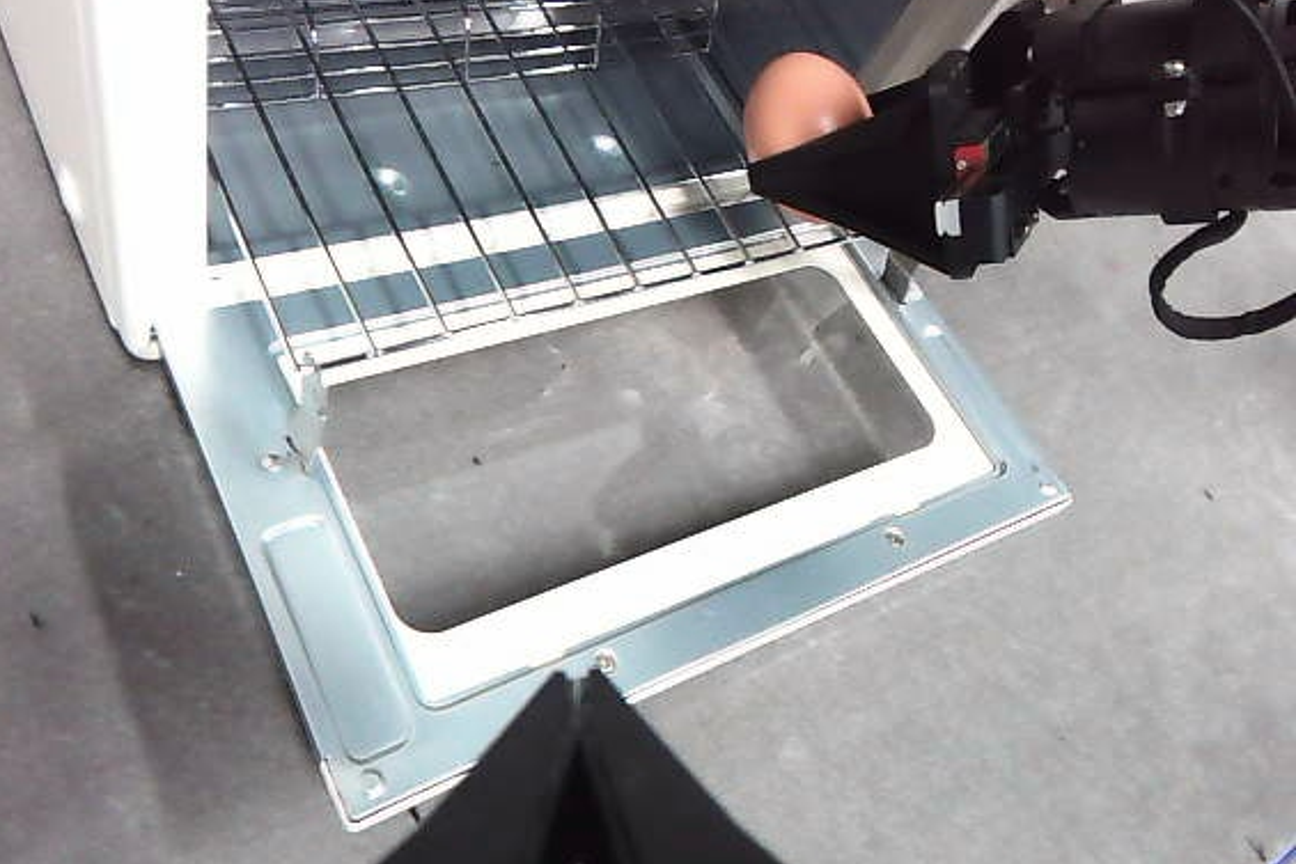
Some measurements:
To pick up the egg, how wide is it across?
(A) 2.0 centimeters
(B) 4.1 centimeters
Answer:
B
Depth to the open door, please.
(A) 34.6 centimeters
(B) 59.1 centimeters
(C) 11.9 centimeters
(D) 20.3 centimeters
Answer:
A
